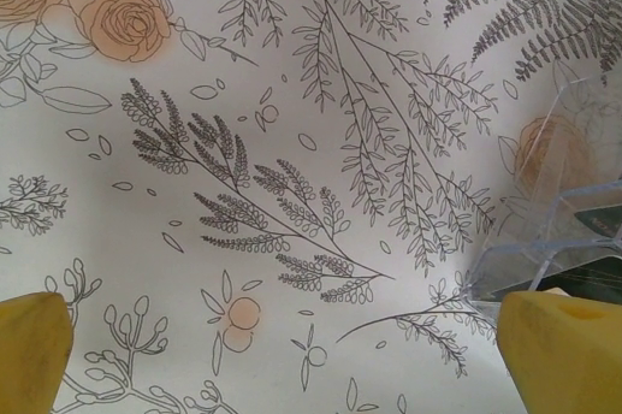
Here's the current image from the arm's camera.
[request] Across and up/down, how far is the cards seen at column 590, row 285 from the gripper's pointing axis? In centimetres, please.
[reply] Right 9 cm; down 3 cm.
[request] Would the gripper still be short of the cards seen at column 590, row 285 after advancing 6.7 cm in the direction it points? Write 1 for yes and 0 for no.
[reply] 0
